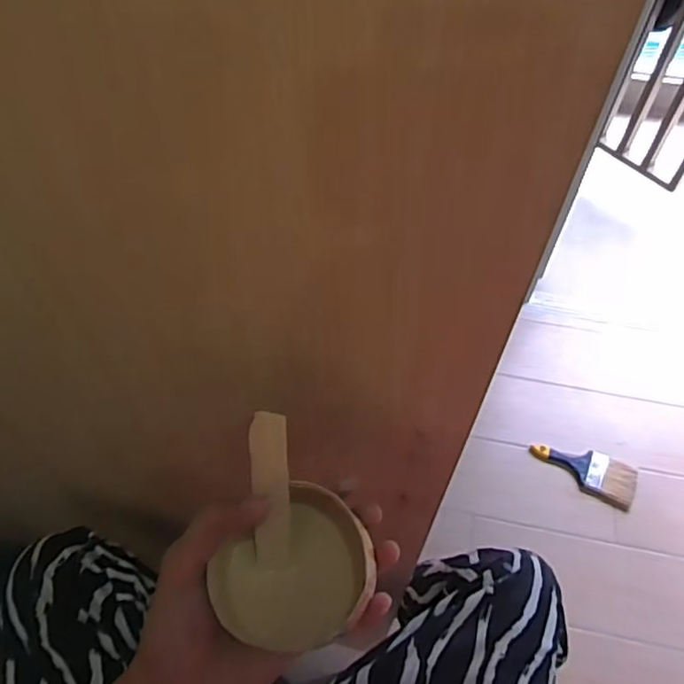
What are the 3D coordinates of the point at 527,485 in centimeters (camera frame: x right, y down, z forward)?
(43.6, 33.6, 144.6)

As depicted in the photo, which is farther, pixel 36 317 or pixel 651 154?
pixel 651 154

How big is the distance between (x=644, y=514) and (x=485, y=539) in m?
0.357

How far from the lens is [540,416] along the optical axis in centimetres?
147.8

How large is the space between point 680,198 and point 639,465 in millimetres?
835

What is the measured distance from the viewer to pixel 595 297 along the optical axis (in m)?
1.854

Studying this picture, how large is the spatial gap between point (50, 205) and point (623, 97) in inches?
67.42

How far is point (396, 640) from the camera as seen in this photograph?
637 millimetres

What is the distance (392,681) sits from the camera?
1.981 feet

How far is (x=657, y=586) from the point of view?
4.366 ft

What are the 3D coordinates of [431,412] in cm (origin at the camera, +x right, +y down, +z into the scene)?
(5.4, 4.2, 36.6)

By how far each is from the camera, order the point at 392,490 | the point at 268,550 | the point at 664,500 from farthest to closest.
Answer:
the point at 664,500 > the point at 392,490 > the point at 268,550

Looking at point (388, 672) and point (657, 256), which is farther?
point (657, 256)

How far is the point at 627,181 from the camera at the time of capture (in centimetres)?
181.6

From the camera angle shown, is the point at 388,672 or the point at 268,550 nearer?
the point at 268,550

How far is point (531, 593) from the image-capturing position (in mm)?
635

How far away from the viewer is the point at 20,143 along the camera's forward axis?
57.3 cm

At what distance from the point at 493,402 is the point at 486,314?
1262 mm

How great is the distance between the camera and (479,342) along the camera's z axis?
0.294 m

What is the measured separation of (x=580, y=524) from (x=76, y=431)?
1157mm

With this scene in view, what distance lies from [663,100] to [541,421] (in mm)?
989

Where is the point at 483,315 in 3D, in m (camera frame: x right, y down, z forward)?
(0.064, -0.012, 0.278)

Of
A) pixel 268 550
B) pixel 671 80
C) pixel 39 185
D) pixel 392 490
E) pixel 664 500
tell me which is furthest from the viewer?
pixel 671 80
